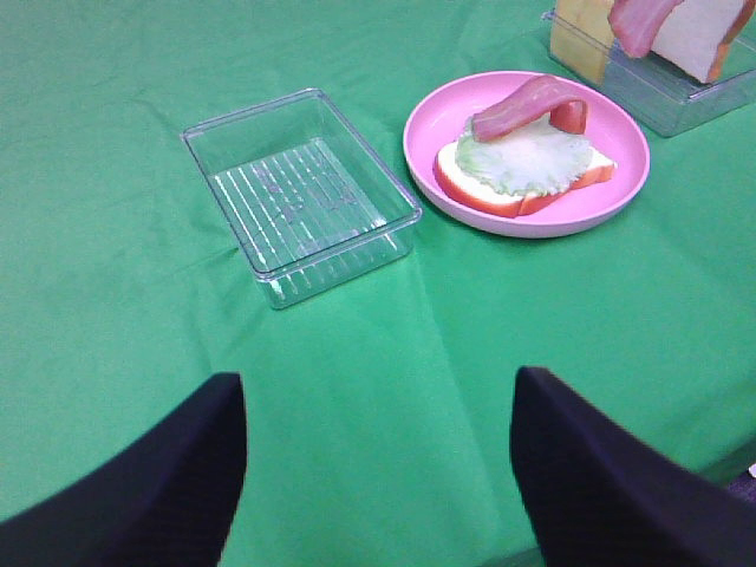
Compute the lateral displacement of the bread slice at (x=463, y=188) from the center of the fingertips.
It's 0.079 meters to the right.

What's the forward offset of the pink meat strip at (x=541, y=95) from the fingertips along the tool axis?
The pink meat strip at (x=541, y=95) is 0.421 meters ahead.

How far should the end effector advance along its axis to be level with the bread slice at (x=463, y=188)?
Roughly 0.375 meters ahead of the tips.

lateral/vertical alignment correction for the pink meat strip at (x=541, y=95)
0.150 meters to the right and 0.024 meters up.

